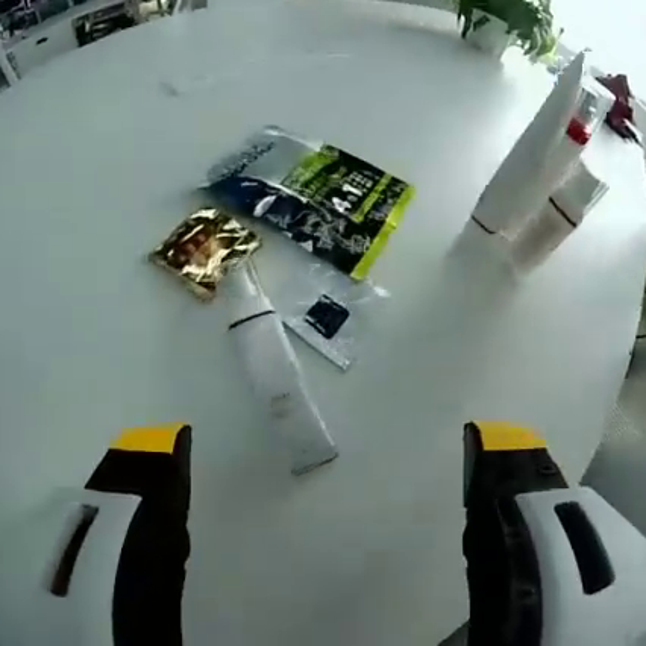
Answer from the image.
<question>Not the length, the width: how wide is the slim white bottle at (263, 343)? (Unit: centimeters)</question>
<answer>2.6 centimeters</answer>
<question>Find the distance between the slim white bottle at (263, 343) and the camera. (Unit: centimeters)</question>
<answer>16.3 centimeters</answer>
